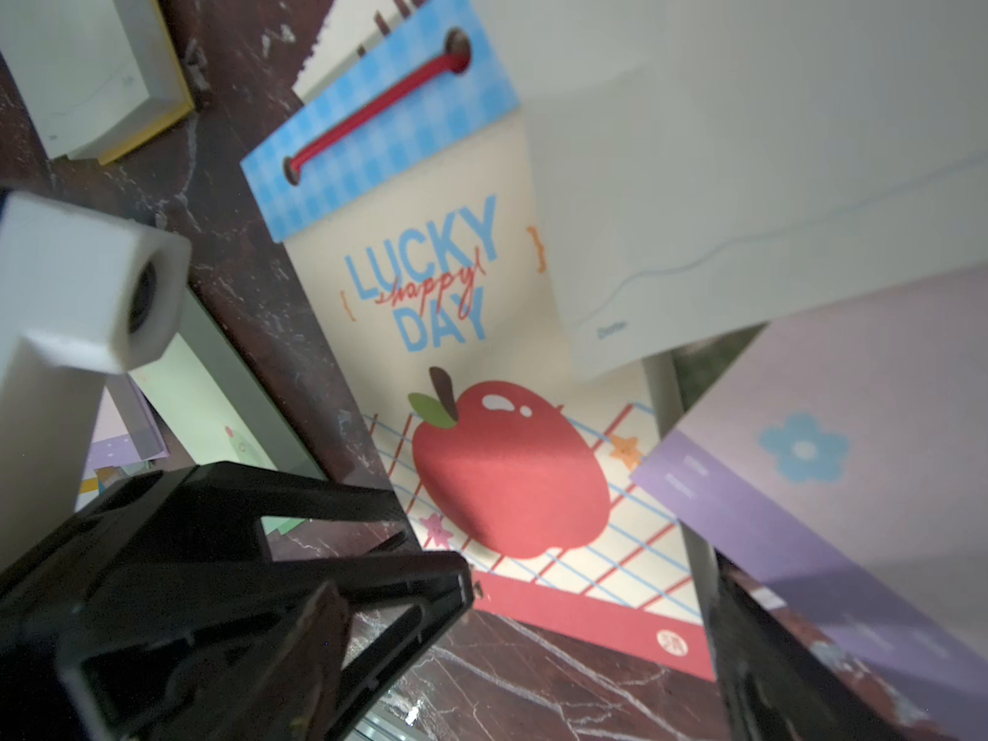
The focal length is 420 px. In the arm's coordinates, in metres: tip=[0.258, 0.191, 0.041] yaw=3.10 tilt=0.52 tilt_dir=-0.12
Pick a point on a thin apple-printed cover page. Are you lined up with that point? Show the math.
Thin apple-printed cover page: pixel (514, 449)
Where the gripper would land: (560, 543)
Gap right in the image ≈ -0.013 m
Gap up in the image ≈ 0.024 m
Image right, in the arm's axes = (cos(yaw), sin(yaw)) = (cos(3.10), sin(3.10)) = (-0.999, 0.042)
Image up, in the arm's axes = (-sin(yaw), cos(yaw)) = (-0.042, -0.999)
Move = gap right × image right + gap up × image up = -0.013 × (-0.999, 0.042) + 0.024 × (-0.042, -0.999) = (0.012, -0.025) m
New position = tip + move = (0.258, 0.191) + (0.012, -0.025) = (0.270, 0.166) m
Distance to move = √(0.012² + (-0.025)²) = 0.028 m
Lined up (within 0.02 m)? 0.028 ≥ 0.02, so no
